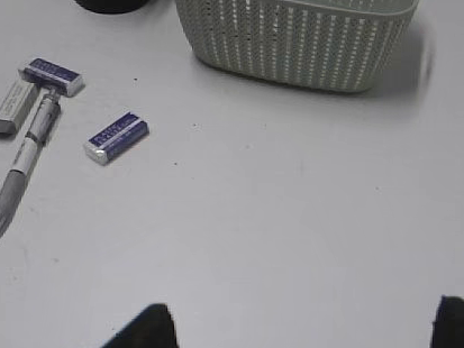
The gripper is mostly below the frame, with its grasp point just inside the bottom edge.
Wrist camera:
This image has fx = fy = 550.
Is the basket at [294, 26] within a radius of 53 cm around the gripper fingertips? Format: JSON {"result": true}
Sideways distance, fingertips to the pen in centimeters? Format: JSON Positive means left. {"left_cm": 20.2}
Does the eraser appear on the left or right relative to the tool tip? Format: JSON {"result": "left"}
